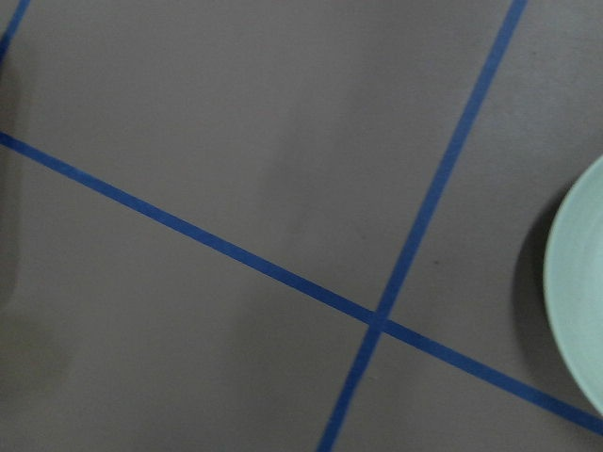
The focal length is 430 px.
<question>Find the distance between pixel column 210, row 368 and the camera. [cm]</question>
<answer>33.3 cm</answer>
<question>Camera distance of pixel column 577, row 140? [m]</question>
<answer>0.307 m</answer>
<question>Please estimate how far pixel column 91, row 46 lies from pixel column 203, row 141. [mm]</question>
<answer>136 mm</answer>
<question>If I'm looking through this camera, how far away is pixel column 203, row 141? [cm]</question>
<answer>35.1 cm</answer>
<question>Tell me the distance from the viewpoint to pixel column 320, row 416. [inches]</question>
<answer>12.4 in</answer>
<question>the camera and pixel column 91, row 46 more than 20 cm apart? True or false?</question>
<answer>true</answer>
